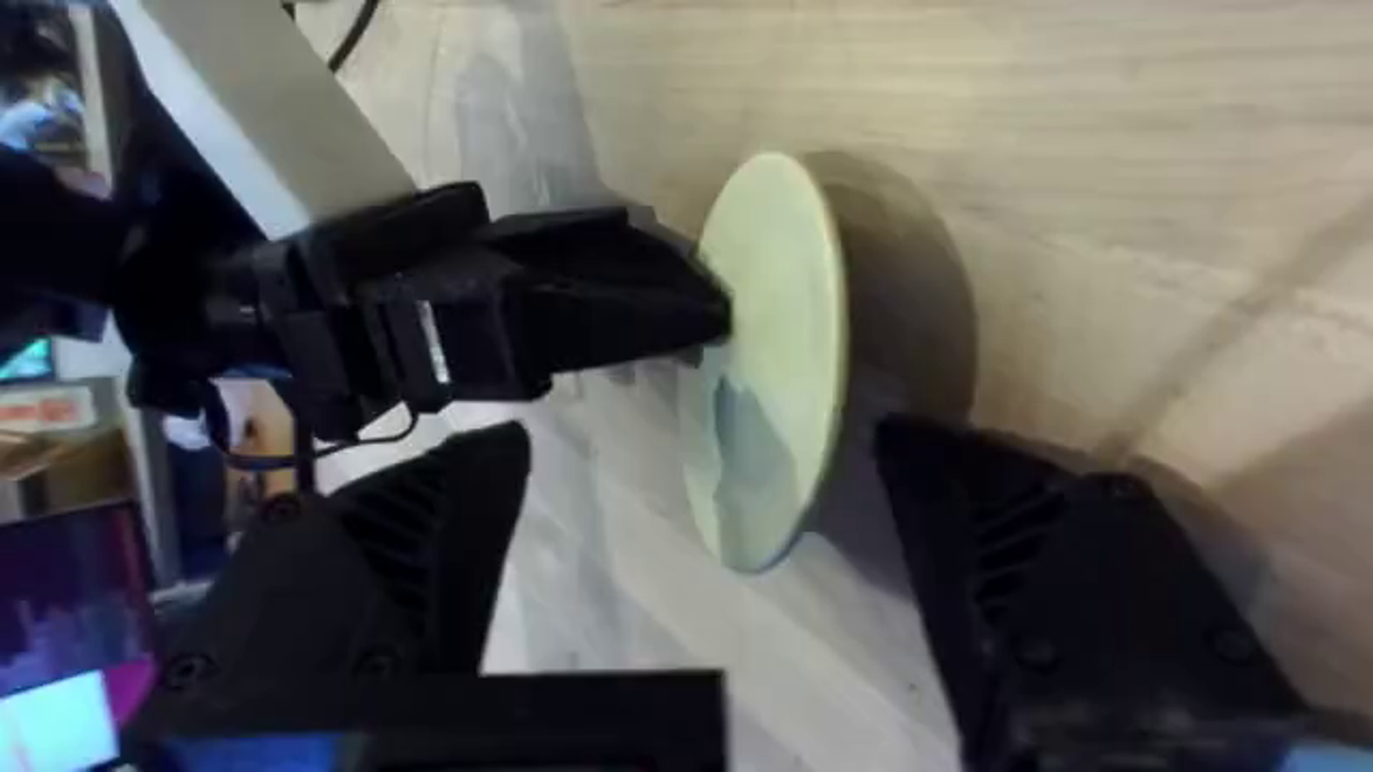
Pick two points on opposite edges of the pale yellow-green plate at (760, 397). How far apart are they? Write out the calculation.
Real size ≈ 10.7 cm
Edge pixels: (732, 567), (798, 165)
Size in pixels = sqrt((798 - 732)^2 + (567 - 165)^2) = 407 px
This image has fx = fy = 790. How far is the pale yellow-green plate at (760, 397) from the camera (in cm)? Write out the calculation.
Depth = focal length * real size / size in pixels = 790 * 10.7 / 407 = 20.8 cm
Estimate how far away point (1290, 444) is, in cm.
14.2
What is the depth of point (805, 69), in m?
0.221
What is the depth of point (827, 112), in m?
0.217
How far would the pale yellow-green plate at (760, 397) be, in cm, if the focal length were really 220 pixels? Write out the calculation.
Depth = focal length * real size / size in pixels = 220 * 10.7 / 407 = 5.8 cm
